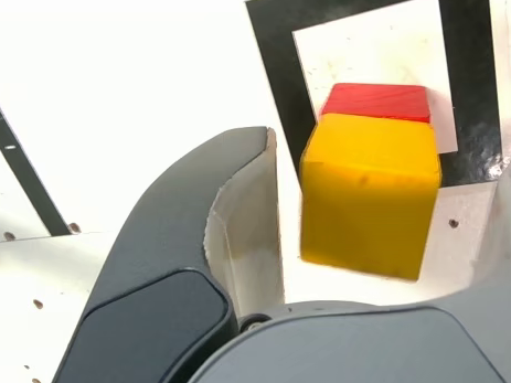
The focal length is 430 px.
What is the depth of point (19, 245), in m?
0.317
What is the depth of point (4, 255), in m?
0.327
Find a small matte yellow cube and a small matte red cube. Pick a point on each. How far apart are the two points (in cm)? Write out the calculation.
Small matte yellow cube: at (369, 195), depth: about 13.1 cm
Small matte red cube: at (374, 104), depth: about 17.1 cm
Gap across the image: about 3.6 cm
Depth gap = 17.1 - 13.1 = 4.0 cm
Straight-line distance = sqrt(gap across the image^2 + depth gap^2) = sqrt(3.6^2 + 4.0^2) = 5.4 cm
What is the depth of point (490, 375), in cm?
5.2
